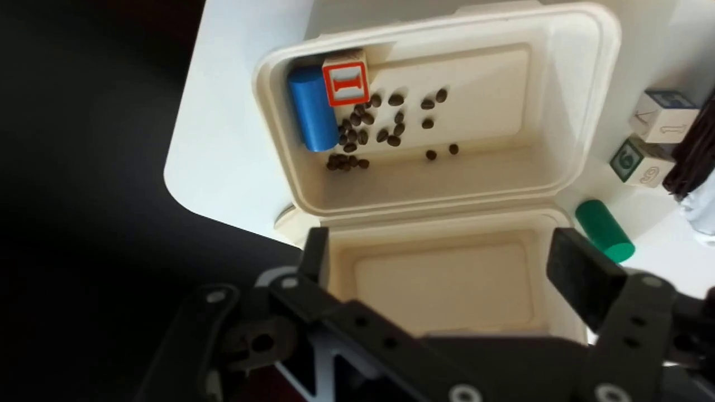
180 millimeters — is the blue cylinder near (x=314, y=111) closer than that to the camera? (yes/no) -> No
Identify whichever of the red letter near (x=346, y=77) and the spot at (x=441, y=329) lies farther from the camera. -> The spot at (x=441, y=329)
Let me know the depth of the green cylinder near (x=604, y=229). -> About 377 millimeters
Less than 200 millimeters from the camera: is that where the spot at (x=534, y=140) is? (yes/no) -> No
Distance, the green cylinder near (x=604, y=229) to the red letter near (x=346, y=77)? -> About 275 millimeters
